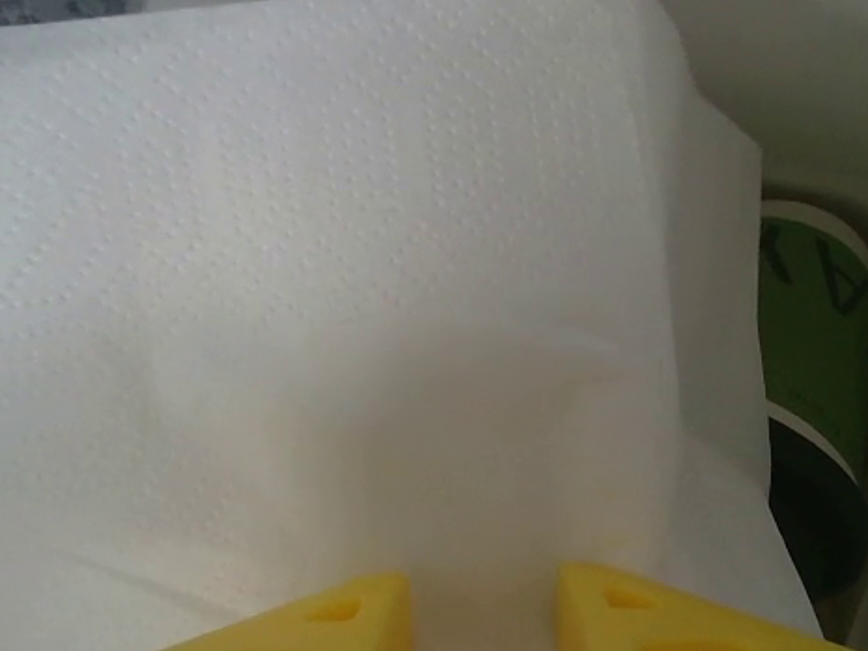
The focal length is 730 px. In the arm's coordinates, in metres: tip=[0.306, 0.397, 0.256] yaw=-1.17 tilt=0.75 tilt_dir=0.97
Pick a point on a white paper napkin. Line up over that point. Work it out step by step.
White paper napkin: pixel (284, 288)
Spot straight below the gripper: (481, 601)
Gap right in the image ≈ -0.012 m
Gap up in the image ≈ 0.039 m
Image right, in the arm's axes = (cos(yaw), sin(yaw)) = (cos(-1.17), sin(-1.17)) = (0.390, -0.921)
Image up, in the arm's axes = (-sin(yaw), cos(yaw)) = (0.921, 0.390)
Move = gap right × image right + gap up × image up = -0.012 × (0.390, -0.921) + 0.039 × (0.921, 0.390) = (0.031, 0.026) m
Target = tip + move = (0.306, 0.397) + (0.031, 0.026) = (0.337, 0.423) m
Length of the move = √(0.031² + 0.026²) = 0.040 m
Lined up before the move (within 0.02 m)? 0.040 ≥ 0.02, so no
